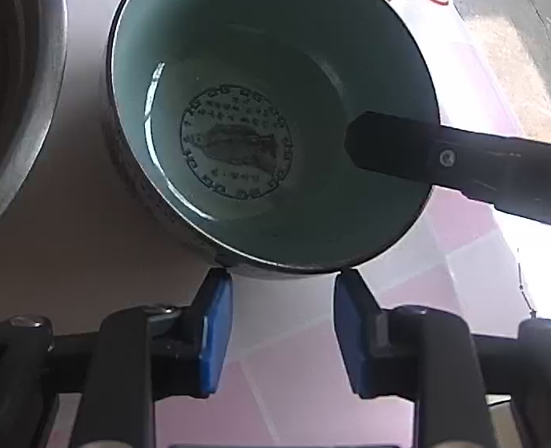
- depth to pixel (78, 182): 19.9 centimeters
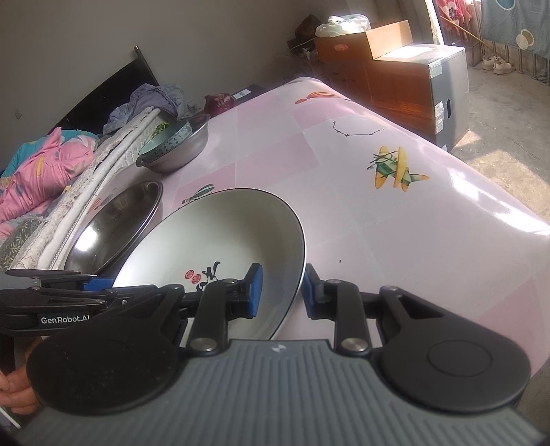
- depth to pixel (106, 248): 32.3 centimeters
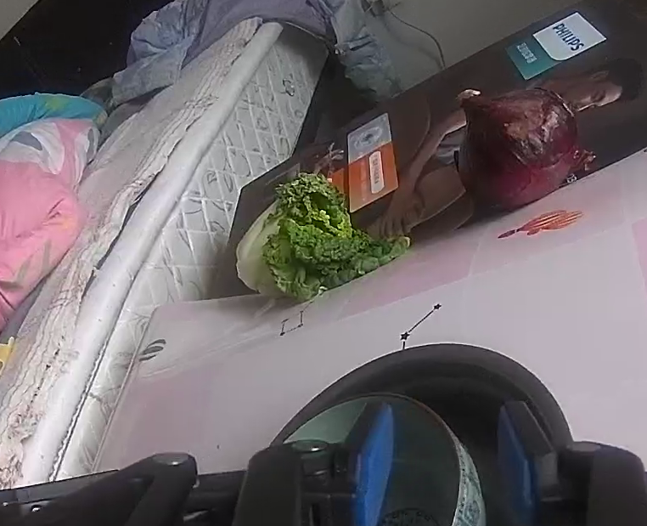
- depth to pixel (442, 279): 40.7 centimeters
